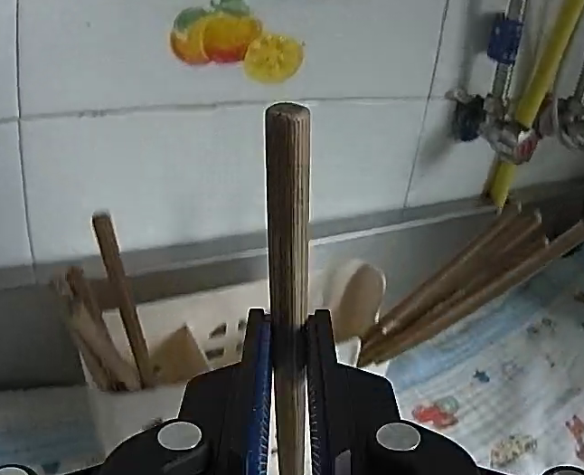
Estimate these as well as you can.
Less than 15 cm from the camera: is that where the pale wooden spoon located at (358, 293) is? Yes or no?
No.
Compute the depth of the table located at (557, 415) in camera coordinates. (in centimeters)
Roughly 44.8 cm.
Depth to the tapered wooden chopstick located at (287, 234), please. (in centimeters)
Around 11.0 cm.
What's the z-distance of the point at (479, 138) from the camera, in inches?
20.6 in.
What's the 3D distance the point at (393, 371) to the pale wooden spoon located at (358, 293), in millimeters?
About 145 mm.
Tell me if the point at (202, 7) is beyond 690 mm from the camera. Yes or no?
No.
